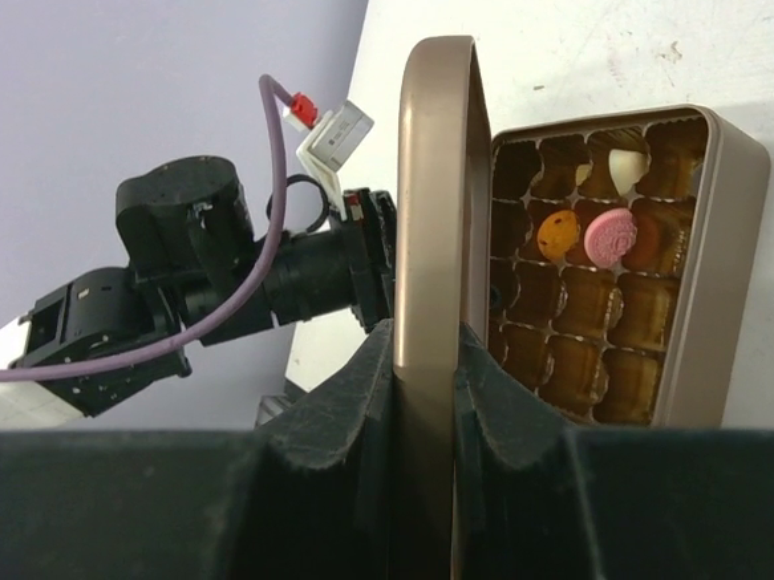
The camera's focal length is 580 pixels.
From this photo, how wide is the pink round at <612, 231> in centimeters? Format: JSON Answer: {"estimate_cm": 3.5}
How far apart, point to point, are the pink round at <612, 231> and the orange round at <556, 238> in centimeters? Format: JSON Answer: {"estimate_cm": 4.5}
